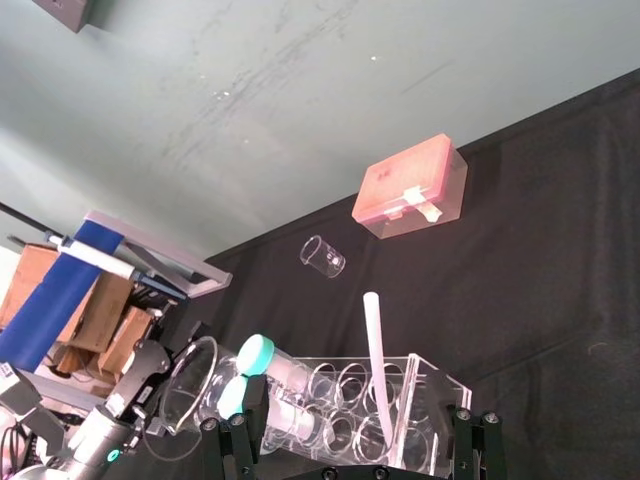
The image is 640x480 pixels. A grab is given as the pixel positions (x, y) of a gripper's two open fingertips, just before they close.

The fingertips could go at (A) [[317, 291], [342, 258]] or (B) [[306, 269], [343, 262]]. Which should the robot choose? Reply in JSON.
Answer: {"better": "B", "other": "slips"}

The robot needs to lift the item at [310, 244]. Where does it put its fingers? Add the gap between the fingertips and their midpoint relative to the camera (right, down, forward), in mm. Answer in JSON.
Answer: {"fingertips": [[312, 277], [339, 241]], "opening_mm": 60, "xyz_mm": [3, 18, 532]}

